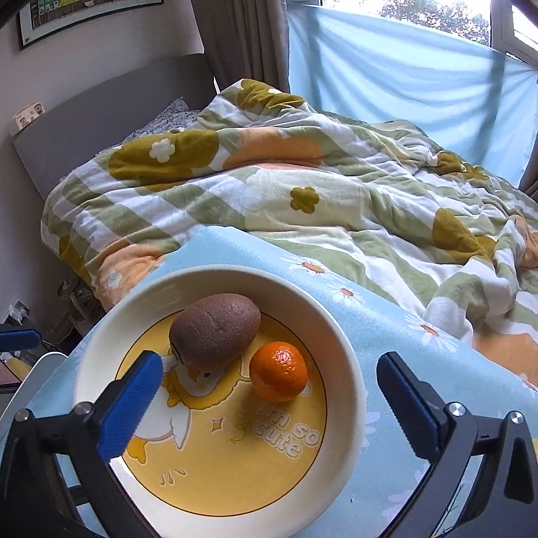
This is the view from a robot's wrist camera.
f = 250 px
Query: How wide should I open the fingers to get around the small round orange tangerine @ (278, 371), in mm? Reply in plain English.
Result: The width across the small round orange tangerine @ (278, 371) works out to 34 millimeters.
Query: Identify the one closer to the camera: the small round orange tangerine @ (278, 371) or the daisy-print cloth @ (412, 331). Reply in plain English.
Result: Of the small round orange tangerine @ (278, 371) and the daisy-print cloth @ (412, 331), nearest the camera position is the small round orange tangerine.
